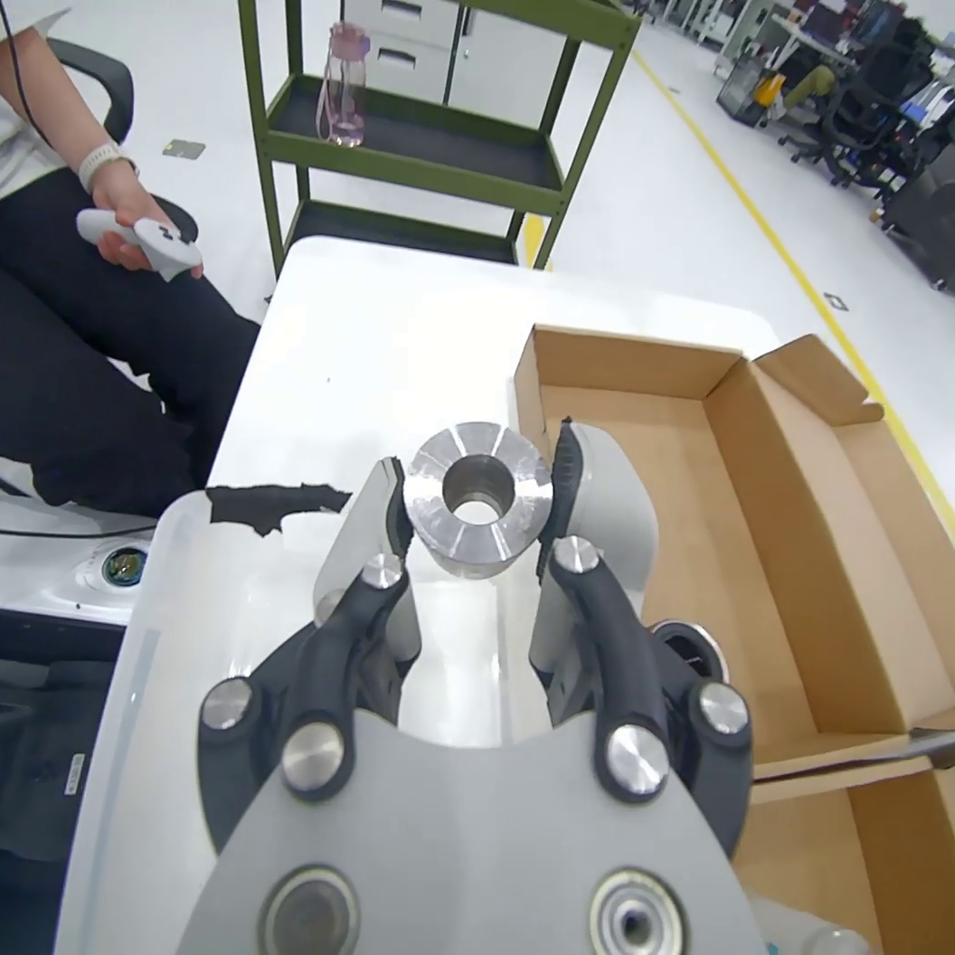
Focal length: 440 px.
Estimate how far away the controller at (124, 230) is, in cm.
44.7
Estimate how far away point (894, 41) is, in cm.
240.9
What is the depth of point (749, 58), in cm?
301.8
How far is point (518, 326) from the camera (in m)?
0.46
